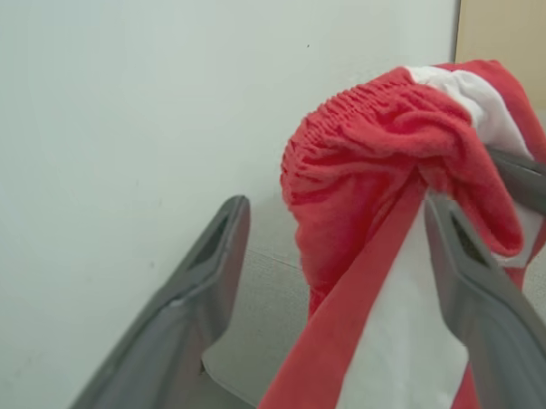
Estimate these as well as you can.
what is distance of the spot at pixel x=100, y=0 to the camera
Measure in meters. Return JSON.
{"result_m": 0.534}

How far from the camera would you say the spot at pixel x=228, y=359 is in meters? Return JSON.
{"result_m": 0.578}

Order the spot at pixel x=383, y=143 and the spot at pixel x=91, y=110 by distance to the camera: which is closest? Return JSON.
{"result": "spot at pixel x=383, y=143"}

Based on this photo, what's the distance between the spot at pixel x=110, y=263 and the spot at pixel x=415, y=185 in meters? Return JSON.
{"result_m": 0.549}

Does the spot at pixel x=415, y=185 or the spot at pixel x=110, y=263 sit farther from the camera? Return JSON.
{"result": "spot at pixel x=110, y=263"}

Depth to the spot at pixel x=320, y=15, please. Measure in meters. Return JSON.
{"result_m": 0.887}

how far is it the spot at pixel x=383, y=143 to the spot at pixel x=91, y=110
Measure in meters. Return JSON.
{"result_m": 0.497}

